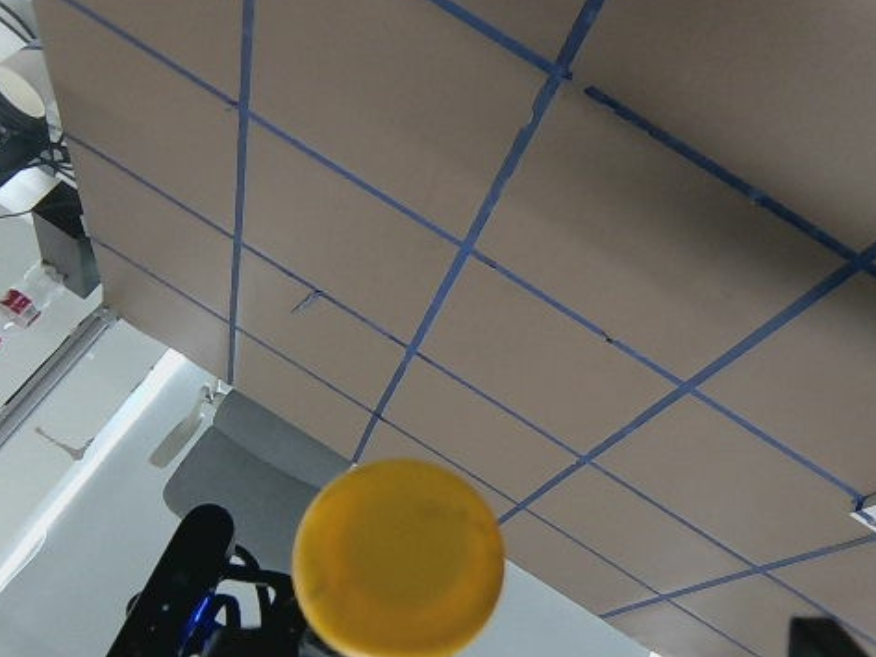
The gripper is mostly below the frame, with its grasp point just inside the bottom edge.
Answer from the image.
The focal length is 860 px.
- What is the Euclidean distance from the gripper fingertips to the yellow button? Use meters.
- 0.028 metres
